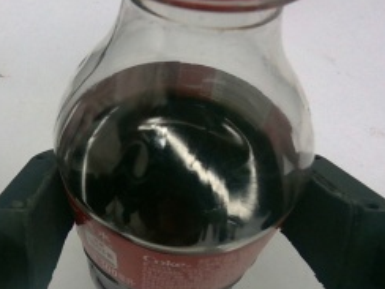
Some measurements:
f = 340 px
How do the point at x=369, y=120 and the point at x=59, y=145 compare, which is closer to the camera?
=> the point at x=59, y=145
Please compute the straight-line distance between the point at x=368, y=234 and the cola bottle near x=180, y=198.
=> about 4.1 cm
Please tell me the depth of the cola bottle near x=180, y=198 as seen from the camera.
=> about 6.8 cm
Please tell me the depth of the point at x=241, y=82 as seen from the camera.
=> about 6.8 cm
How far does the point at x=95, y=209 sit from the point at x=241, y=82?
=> about 3.9 cm
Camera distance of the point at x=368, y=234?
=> about 7.8 cm
